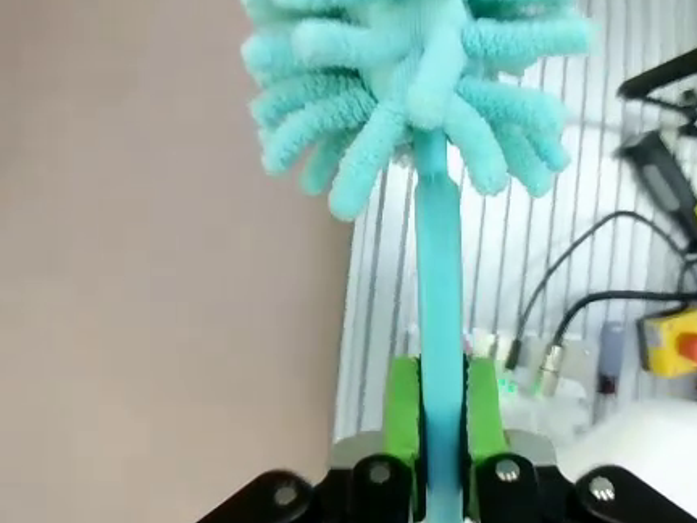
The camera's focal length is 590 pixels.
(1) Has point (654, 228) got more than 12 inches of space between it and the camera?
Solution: yes
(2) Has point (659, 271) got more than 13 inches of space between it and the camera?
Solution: yes
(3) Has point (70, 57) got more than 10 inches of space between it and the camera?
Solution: yes
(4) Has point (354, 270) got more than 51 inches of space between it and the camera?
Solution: no
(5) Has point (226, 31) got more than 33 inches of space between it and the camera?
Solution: no
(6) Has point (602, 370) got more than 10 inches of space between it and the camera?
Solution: yes
